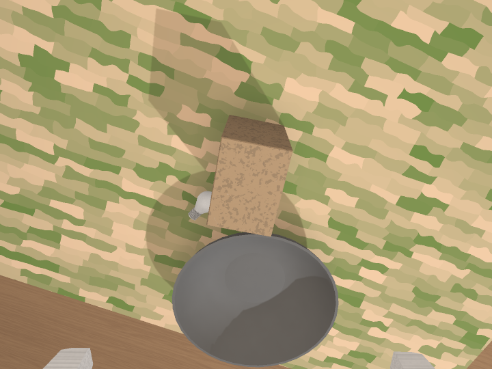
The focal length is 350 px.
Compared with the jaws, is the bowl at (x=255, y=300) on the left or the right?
right
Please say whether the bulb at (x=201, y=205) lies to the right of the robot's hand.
no
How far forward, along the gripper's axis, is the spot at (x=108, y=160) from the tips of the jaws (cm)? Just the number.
29.2
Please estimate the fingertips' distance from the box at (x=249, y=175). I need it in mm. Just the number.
193
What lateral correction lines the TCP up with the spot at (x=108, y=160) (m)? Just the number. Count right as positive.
-0.153
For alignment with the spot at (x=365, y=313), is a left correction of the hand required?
no
